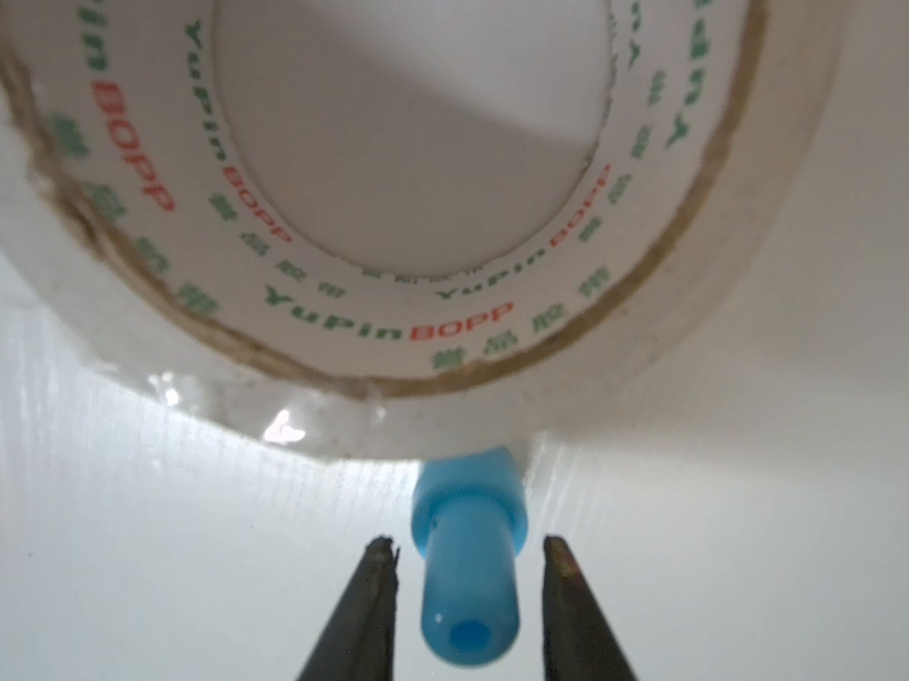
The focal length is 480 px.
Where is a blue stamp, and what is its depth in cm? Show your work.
Location: (466, 575)
Opposite edges: (425, 564), (517, 554)
Size in the image = √((517 − 425)² + (564 − 554)²) = 93 px
True size ≈ 1.7 cm
Depth = focal length × true size ÷ size in the image = 480 × 1.7 ÷ 93 = 8.8 cm
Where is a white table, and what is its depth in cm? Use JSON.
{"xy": [881, 474], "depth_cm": 12.4}
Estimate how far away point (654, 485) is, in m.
0.121
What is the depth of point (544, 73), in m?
0.090
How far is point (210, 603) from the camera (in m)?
0.124
